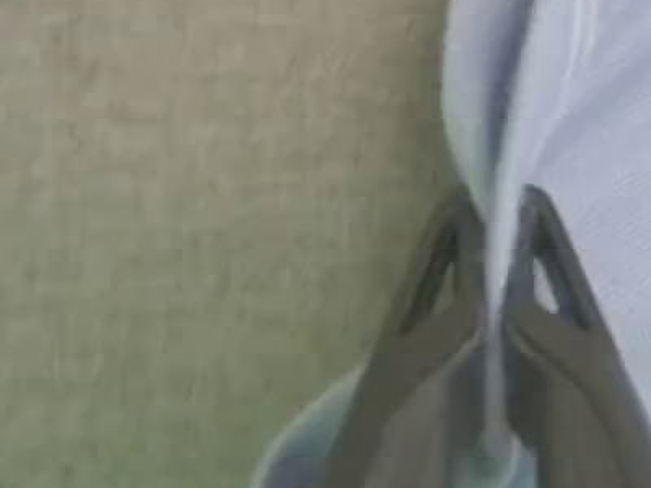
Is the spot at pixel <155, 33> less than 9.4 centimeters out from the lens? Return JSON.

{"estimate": false}

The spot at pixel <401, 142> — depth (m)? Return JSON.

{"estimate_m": 0.125}

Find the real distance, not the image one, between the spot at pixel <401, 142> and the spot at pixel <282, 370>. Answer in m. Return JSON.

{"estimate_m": 0.039}

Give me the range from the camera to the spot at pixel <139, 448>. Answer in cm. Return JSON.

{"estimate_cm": 11.8}

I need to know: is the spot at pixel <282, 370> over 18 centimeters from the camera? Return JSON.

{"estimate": false}

